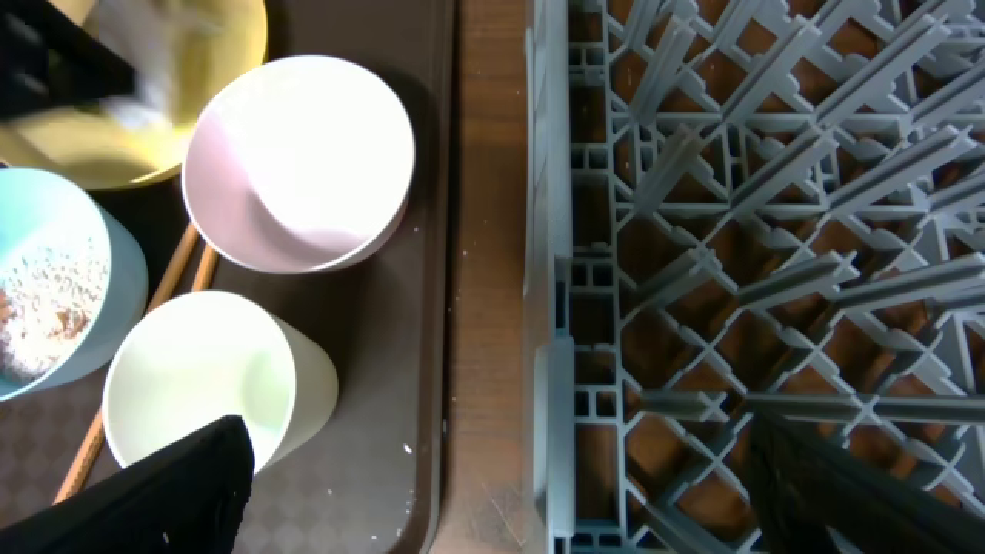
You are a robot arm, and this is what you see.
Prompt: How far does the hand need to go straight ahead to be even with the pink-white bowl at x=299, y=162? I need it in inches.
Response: 8.6

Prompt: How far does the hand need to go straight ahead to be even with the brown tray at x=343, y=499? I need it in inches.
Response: 4.4

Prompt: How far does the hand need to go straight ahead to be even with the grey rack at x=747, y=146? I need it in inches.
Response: 8.5

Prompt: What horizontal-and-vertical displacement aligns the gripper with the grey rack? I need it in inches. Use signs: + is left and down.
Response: [-5.7, -0.8]

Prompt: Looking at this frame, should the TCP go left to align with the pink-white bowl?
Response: Yes

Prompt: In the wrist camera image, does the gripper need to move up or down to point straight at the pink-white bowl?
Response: up

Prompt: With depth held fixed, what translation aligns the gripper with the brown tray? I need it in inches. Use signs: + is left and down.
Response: [2.9, 5.5]

